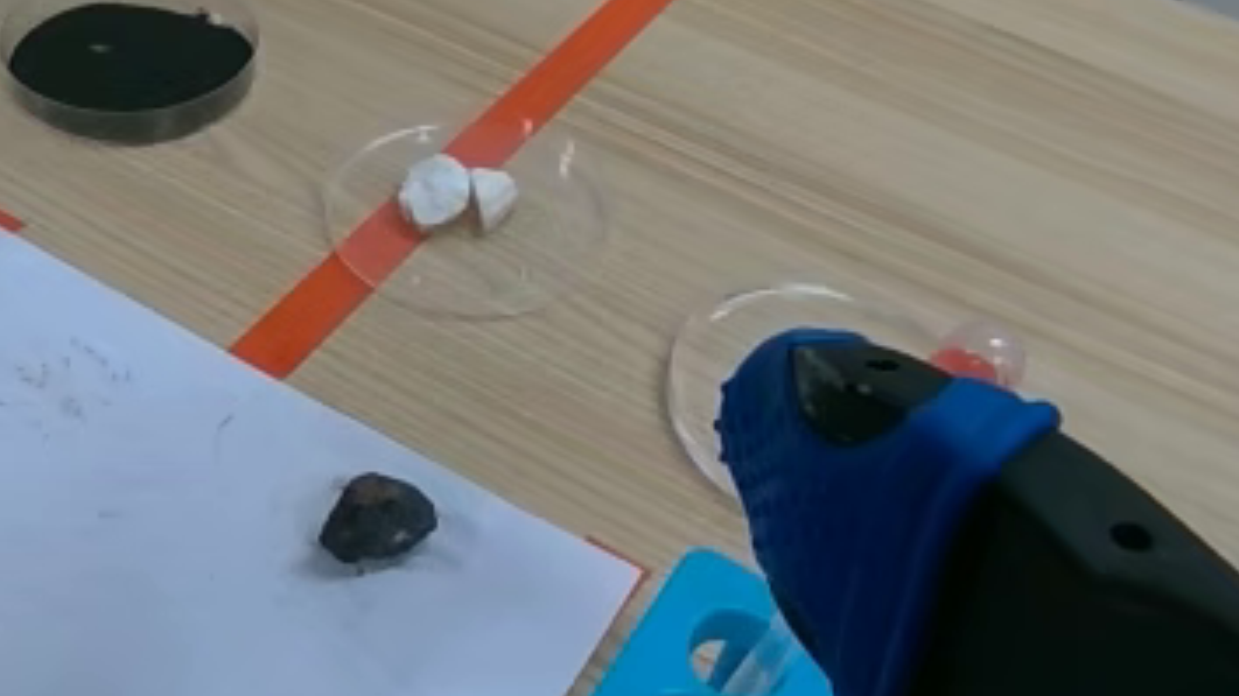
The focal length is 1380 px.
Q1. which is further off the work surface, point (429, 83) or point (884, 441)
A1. Point (884, 441)

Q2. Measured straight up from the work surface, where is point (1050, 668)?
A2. 8.7 inches

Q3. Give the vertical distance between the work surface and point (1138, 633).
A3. 9.0 inches

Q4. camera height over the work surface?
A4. 11.7 inches

